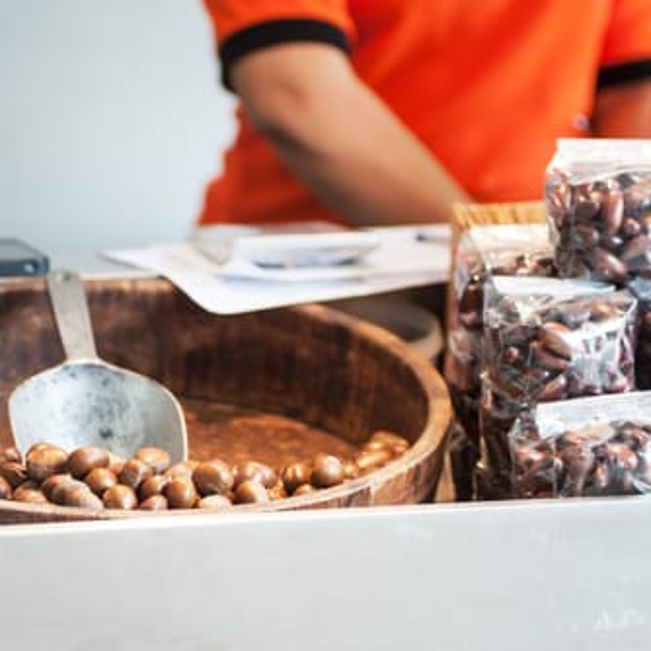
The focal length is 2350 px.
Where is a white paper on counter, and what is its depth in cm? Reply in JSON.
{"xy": [299, 283], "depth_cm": 193.9}
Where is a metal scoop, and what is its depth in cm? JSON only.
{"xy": [92, 392], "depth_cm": 175.4}
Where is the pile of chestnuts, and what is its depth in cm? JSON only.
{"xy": [156, 478], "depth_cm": 155.2}
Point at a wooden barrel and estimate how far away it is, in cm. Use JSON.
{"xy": [166, 344], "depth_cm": 191.1}
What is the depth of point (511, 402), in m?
1.563
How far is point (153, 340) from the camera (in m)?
1.912
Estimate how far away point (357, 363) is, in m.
1.827
